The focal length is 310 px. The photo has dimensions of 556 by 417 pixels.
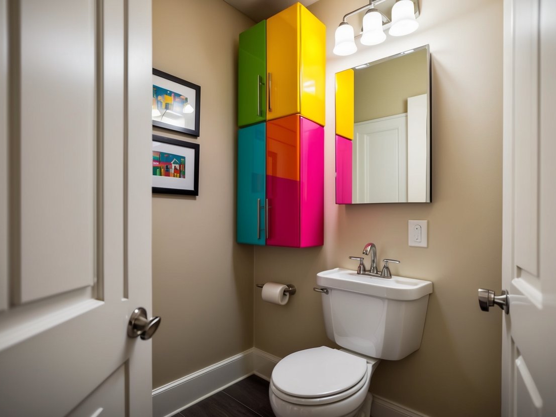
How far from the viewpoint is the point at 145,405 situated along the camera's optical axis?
0.74 meters

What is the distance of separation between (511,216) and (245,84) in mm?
1680

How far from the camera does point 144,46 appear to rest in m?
0.71

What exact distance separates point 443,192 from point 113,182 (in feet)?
4.72

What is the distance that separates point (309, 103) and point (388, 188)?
2.17 ft

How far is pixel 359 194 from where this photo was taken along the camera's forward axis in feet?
5.74

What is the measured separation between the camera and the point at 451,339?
1.47 m

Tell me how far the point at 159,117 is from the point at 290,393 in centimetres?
147

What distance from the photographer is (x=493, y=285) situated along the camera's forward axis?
4.49 ft

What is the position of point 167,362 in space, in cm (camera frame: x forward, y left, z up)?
(177, 62, -87)

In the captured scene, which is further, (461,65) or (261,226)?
(261,226)

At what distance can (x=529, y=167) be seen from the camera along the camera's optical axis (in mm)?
636

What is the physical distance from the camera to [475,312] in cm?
141

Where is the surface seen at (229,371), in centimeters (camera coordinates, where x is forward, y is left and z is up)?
(207, 32, -107)

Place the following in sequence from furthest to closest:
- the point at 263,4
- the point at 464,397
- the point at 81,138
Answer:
the point at 263,4 → the point at 464,397 → the point at 81,138

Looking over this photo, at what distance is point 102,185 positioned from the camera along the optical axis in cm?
59

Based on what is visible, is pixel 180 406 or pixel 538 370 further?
pixel 180 406

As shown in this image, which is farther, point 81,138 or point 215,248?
point 215,248

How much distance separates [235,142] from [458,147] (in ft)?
4.37

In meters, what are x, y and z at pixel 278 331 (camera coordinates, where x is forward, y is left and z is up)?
(2.14, 0.00, -0.84)

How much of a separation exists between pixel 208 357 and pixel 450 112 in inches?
76.4

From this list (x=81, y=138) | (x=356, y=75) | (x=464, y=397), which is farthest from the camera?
(x=356, y=75)

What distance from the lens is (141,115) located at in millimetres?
694
